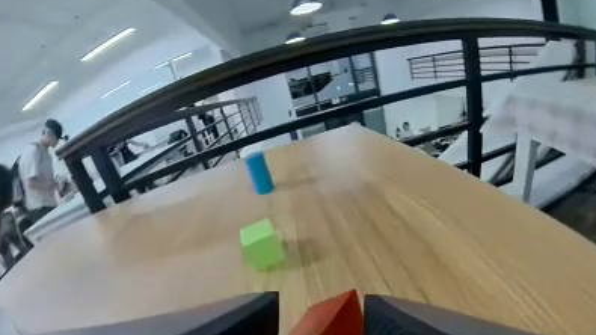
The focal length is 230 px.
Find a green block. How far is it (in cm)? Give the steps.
Location: (261, 246)
Edges: (244, 252), (279, 238)
Apparent size = sqrt((279 - 244)^2 + (252 - 238)^2) = 38 px
Physical size: about 3.2 cm
Distance = focal length * physical size / apparent size = 230 * 3.2 / 38 = 19.4 cm
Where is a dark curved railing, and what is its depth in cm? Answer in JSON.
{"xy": [154, 110], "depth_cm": 59.2}
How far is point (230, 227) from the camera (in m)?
0.273
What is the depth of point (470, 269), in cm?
13.3
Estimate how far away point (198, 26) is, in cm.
257.6
